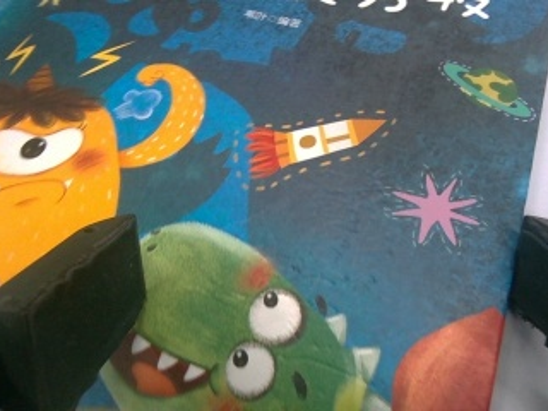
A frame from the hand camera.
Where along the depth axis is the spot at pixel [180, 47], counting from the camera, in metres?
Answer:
0.131 m
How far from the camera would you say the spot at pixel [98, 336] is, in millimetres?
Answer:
69 mm
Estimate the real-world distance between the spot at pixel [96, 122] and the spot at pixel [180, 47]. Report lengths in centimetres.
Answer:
4.0 cm
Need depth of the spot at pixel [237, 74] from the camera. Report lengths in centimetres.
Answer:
12.0 cm
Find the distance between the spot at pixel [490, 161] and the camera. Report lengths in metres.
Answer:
0.093 m
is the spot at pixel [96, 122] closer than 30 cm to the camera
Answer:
yes
